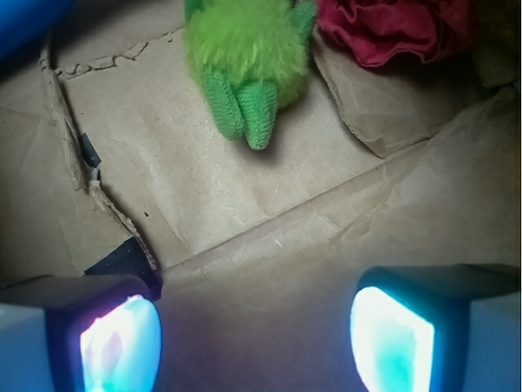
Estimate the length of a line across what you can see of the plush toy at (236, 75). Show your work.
Real span ≈ 4.0 cm
Endpoints: (192, 75), (307, 75)
Apparent span = 307 - 192 = 115 px
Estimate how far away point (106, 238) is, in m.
0.104
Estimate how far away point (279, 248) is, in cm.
10.4
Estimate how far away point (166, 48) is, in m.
0.112
